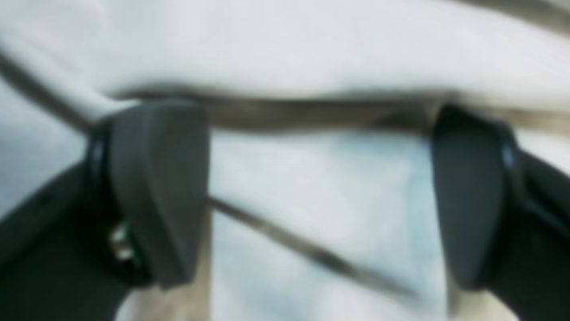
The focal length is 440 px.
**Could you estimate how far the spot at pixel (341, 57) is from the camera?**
10.2 cm or so.

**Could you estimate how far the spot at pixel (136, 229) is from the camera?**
8.0 cm or so.

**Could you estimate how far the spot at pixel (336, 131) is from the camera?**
10.8 cm or so.

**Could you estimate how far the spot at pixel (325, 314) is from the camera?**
10.8 cm or so.

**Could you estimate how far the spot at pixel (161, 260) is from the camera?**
8.5 cm or so.

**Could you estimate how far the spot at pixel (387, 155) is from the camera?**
10.8 cm or so.

